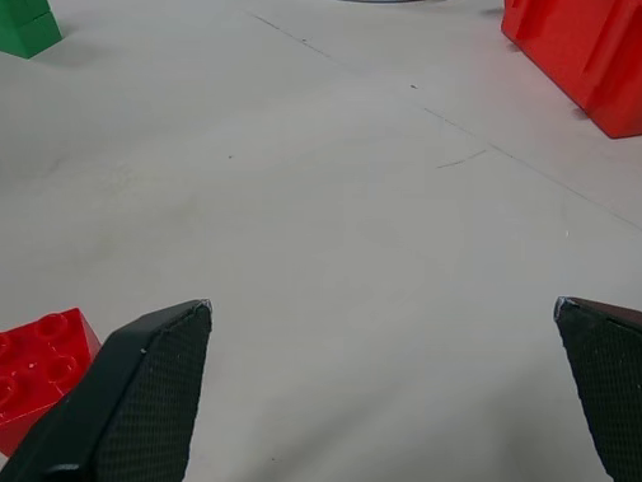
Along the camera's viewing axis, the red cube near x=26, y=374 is 0.137 m out.
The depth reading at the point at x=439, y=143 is 0.280 m.
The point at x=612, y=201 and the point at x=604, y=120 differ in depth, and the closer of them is the point at x=612, y=201.
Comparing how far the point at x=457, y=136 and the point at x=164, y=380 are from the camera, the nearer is the point at x=164, y=380.
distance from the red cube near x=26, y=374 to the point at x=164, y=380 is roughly 0.085 m
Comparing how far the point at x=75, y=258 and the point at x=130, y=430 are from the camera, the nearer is the point at x=130, y=430.
